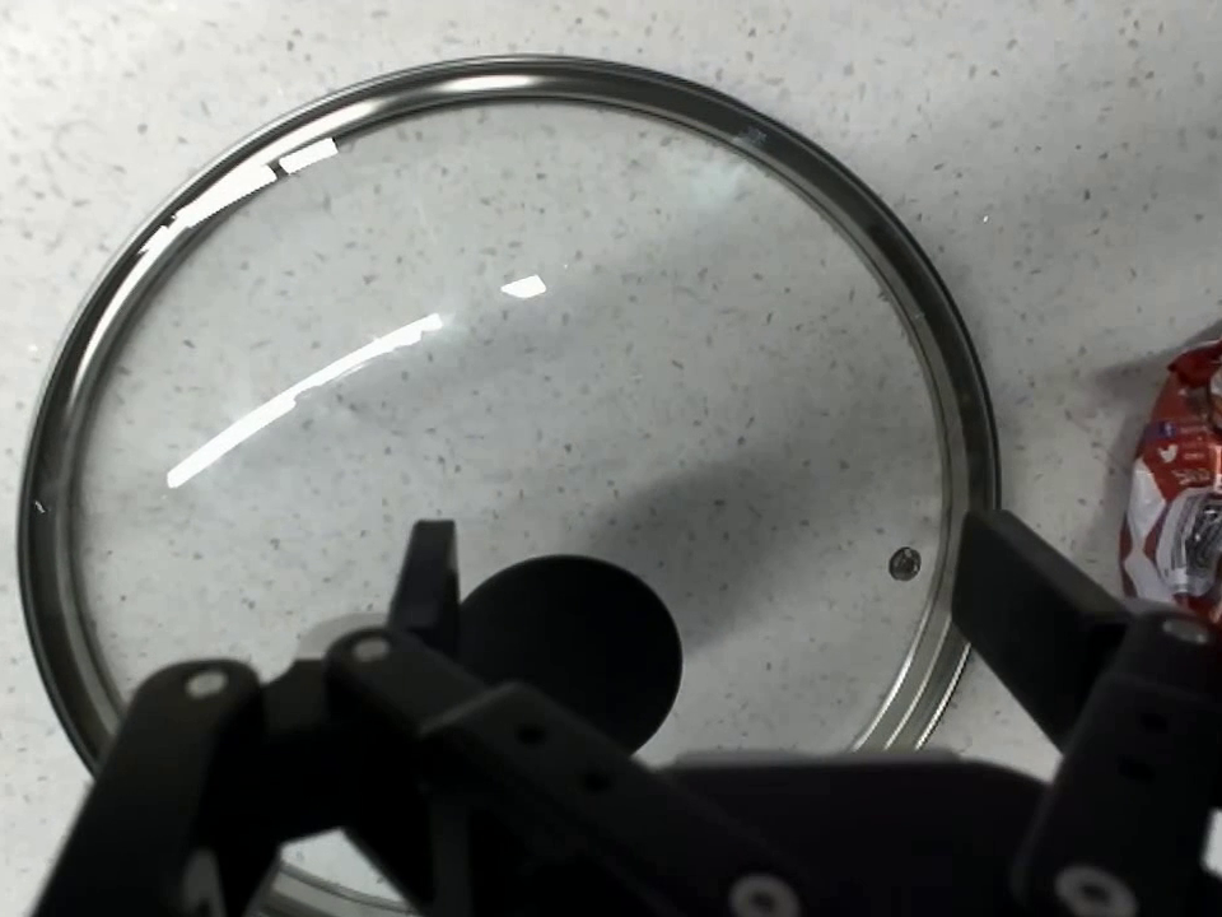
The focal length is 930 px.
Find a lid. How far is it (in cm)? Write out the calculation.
Location: (527, 303)
Opposite edges: (41, 406), (988, 411)
Apparent size = sqrt((988 - 41)^2 + (411 - 406)^2) = 947 px
True size ≈ 26.9 cm
Depth = focal length * true size / apparent size = 930 * 26.9 / 947 = 26.4 cm
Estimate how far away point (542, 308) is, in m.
0.258
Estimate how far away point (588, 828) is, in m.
0.078
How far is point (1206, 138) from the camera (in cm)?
26.5
